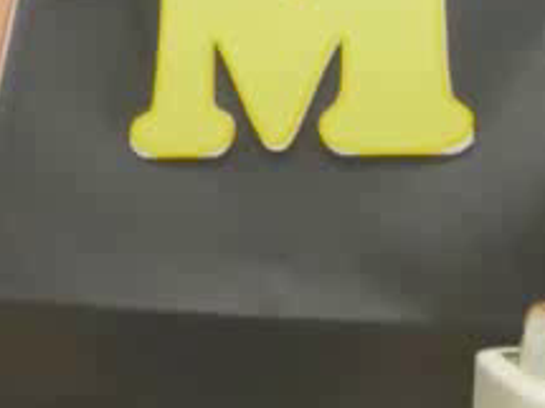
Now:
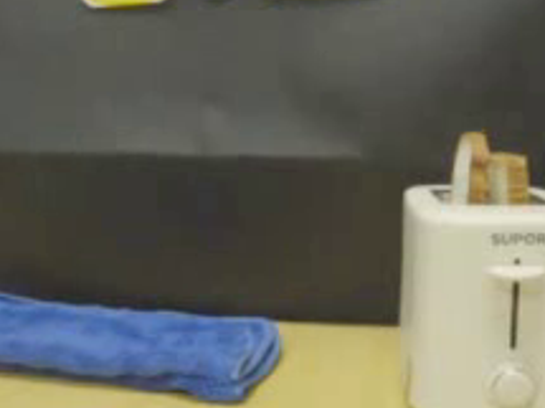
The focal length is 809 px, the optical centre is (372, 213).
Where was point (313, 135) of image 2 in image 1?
[378, 298]
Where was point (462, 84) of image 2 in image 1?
[524, 249]
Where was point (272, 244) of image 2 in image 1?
[328, 396]
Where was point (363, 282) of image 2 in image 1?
out of view
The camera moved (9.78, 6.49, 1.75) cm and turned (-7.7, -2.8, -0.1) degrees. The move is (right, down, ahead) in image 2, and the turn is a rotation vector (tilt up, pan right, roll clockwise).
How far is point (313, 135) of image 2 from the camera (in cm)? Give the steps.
Same point in image 1: (378, 298)
Lens distortion: too large to triangulate
Estimated depth ~ 75.5 cm
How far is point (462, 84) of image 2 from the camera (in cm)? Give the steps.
Same point in image 1: (524, 249)
Lens distortion: too large to triangulate
Estimated depth ~ 71.6 cm
